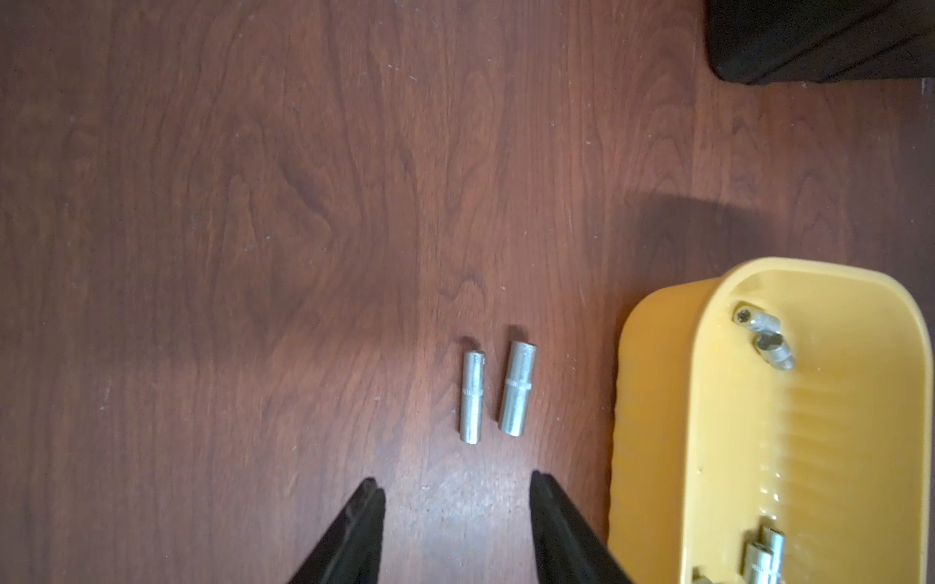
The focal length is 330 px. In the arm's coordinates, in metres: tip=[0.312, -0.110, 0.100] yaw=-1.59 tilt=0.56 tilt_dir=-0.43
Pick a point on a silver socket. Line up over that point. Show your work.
Silver socket: pixel (517, 386)
Where the gripper would land: (424, 399)
Error right in the image ≈ 0.051 m
Error up in the image ≈ 0.006 m
Image right, in the arm's axes = (cos(yaw), sin(yaw)) = (cos(-1.59), sin(-1.59)) = (-0.019, -1.000)
Image up, in the arm's axes = (-sin(yaw), cos(yaw)) = (1.000, -0.019)
Move = error right * image right + error up * image up = 0.051 * (-0.019, -1.000) + 0.006 * (1.000, -0.019) = (0.005, -0.051) m
Goal = tip + move = (0.312, -0.110) + (0.005, -0.051) = (0.317, -0.161) m
Distance to move = sqrt(0.005^2 + (-0.051)^2) = 0.051 m
Lined up before the move (within 0.02 m)? 0.051 >= 0.02, so no
